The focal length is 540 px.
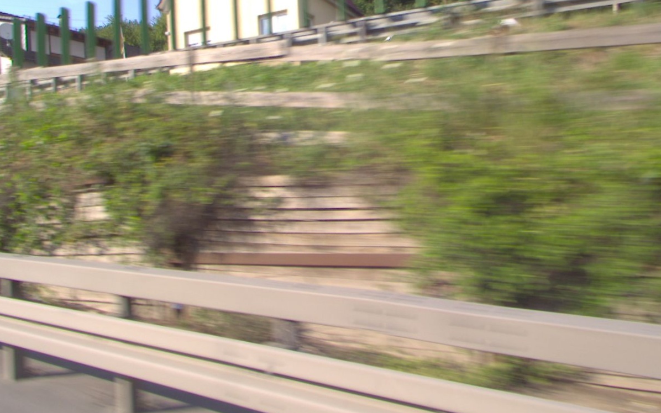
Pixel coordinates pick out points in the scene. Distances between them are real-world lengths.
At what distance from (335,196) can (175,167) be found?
70.4 inches

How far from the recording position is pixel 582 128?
3879mm

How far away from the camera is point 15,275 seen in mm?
4161

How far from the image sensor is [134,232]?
576 centimetres

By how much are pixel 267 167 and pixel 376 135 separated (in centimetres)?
99

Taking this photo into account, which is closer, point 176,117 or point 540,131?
point 540,131

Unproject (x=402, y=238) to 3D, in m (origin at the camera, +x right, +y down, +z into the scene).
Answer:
(0.59, 0.25, 4.42)

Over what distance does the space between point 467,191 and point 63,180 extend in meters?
4.30

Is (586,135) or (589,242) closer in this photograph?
(589,242)

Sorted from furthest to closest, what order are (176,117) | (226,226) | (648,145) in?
(176,117)
(226,226)
(648,145)

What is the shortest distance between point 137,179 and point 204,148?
0.99 m

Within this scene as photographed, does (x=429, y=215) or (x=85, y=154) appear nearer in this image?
(x=429, y=215)

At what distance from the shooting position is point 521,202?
3.78 metres

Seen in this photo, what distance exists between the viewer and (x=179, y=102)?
630 centimetres

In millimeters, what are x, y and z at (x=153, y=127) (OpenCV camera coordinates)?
(-1840, -795, 5683)

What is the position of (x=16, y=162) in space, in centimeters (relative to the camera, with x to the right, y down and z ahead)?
(-411, -57, 725)

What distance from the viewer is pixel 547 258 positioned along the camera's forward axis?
3.57 m

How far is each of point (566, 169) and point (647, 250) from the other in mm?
770

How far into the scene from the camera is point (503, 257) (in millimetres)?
3754

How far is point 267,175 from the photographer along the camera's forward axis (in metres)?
5.03

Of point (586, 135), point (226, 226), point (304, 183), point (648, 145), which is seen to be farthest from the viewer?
point (226, 226)

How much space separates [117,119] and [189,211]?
5.87 ft

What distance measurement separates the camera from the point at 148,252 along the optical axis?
5573 millimetres
